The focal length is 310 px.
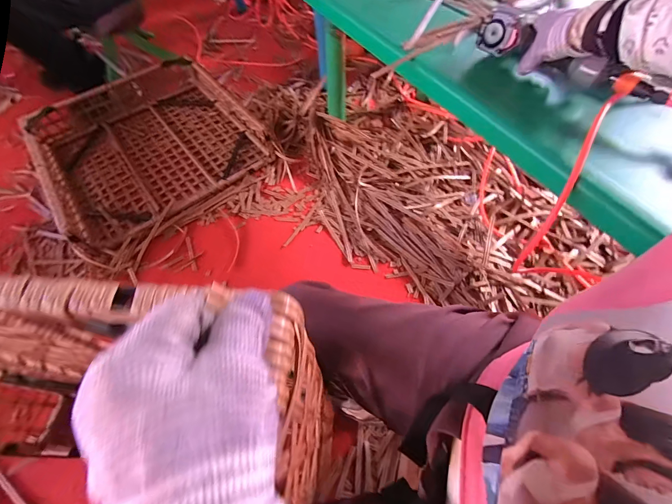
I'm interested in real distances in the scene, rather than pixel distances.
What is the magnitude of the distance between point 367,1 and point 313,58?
3.018ft

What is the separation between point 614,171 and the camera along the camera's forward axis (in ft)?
1.36

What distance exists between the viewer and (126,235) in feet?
3.17

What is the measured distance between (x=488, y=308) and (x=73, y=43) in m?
1.90

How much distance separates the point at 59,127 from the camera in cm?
117.9

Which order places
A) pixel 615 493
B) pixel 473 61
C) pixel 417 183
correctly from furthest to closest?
pixel 417 183 > pixel 473 61 > pixel 615 493

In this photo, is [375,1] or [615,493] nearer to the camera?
[615,493]

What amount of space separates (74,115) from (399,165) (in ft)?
4.05

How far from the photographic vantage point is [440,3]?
2.163ft

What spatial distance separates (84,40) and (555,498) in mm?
1802

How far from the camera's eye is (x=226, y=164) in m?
1.14

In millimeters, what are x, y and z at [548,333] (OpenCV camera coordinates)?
(153, 59, 226)

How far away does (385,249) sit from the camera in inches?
36.67

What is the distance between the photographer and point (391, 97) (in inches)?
51.38

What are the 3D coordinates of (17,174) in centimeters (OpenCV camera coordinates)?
(-112.3, -27.3, 111.5)

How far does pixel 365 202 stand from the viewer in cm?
100.9

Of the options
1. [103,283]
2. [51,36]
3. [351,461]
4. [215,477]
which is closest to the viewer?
[215,477]

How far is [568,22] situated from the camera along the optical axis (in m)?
0.41

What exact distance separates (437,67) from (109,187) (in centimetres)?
110.7

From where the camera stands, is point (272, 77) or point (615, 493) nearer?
point (615, 493)

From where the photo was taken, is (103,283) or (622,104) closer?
(103,283)

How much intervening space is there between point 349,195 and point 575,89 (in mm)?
640

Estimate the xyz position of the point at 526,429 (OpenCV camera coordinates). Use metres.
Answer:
(0.118, 0.110, 0.195)
